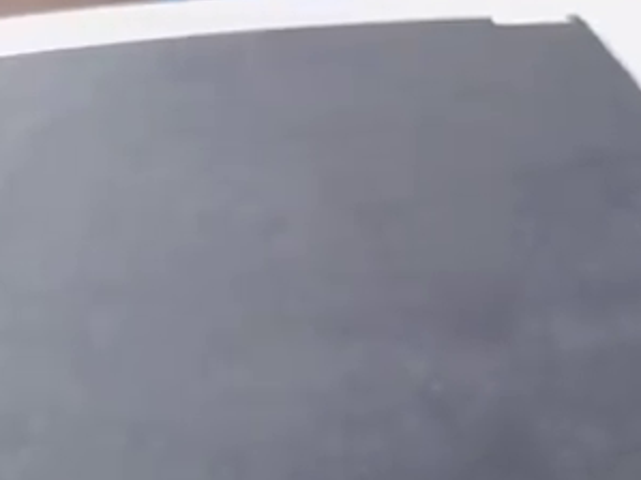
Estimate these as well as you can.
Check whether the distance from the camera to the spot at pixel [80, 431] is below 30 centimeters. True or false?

false

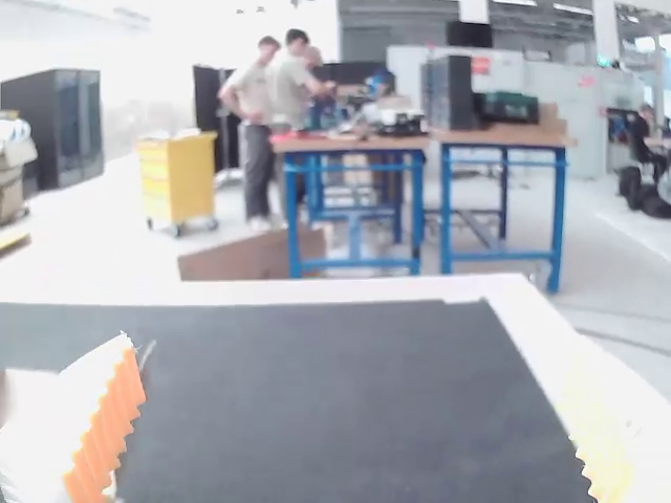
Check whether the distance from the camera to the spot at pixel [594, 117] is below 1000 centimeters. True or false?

true

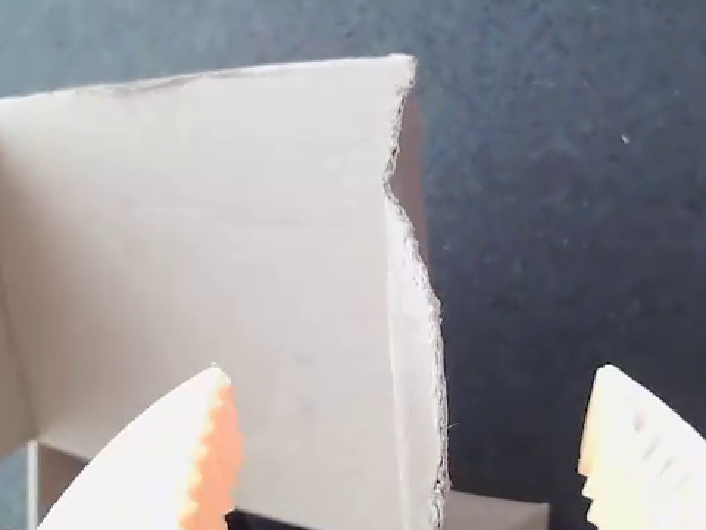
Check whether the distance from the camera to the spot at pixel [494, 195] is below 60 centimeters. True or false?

true

